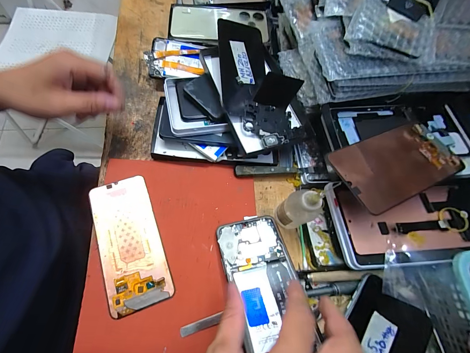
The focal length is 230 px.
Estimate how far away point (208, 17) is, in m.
0.405
